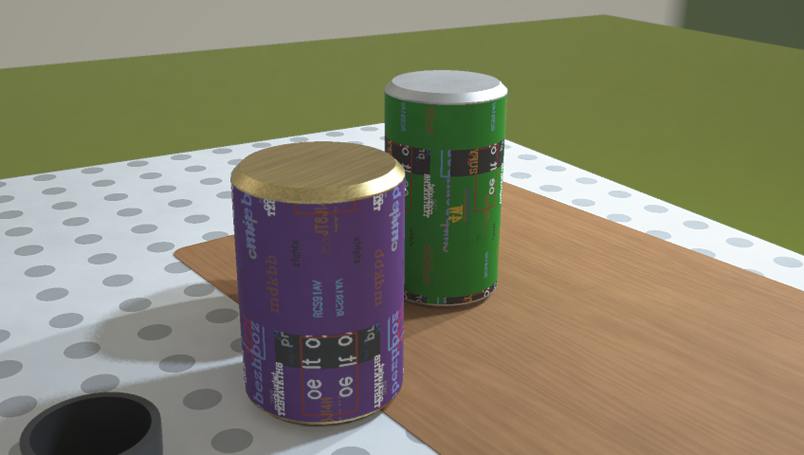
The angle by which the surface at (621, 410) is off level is 0°.
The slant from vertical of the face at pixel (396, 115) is 0°.
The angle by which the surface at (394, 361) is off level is 90°.
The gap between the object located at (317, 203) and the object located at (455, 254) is 5.4 cm.
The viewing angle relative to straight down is 68°.
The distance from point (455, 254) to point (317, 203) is 14.8 cm.
